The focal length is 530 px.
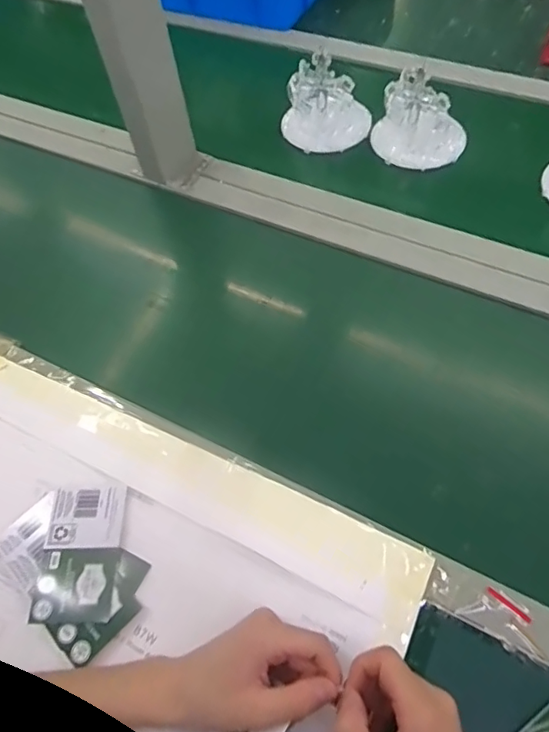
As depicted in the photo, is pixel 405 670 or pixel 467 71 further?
pixel 467 71

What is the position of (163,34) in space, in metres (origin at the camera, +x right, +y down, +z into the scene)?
(-0.136, -0.405, 0.648)

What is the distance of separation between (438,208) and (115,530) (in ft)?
2.04

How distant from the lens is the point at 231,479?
0.52 meters

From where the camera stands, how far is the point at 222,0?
950mm

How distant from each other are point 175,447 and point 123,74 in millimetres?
447

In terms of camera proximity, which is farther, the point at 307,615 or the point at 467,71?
the point at 467,71

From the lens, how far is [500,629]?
44.0cm

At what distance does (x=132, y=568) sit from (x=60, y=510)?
0.305 ft

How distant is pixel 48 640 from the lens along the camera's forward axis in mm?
458

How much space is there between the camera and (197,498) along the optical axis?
0.52 meters

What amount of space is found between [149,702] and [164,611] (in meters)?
0.08

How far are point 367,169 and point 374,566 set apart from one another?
1.973 feet

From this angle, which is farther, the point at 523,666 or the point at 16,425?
the point at 16,425

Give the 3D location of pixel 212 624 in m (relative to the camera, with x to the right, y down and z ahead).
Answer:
(-0.054, 0.225, 0.460)

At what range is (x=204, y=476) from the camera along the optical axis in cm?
52.2

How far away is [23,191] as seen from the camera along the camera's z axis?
2.03 metres

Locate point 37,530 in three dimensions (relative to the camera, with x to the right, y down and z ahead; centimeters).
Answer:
(-22.4, 15.5, 50.1)

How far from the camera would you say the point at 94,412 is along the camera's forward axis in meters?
0.56

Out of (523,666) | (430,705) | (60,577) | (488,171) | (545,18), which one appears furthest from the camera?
(545,18)

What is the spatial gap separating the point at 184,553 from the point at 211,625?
6.7 cm

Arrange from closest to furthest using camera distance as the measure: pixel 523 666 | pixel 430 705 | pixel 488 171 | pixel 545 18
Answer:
pixel 430 705 < pixel 523 666 < pixel 488 171 < pixel 545 18

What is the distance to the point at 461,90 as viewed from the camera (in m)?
0.81
